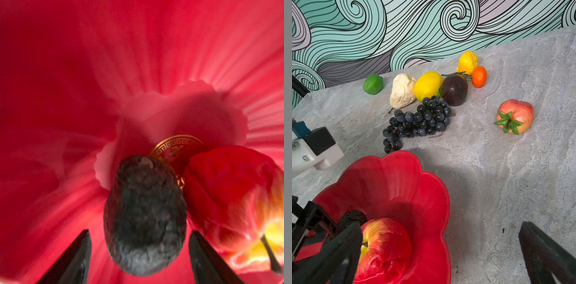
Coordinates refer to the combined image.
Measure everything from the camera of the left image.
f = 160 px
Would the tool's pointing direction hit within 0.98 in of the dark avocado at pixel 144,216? yes
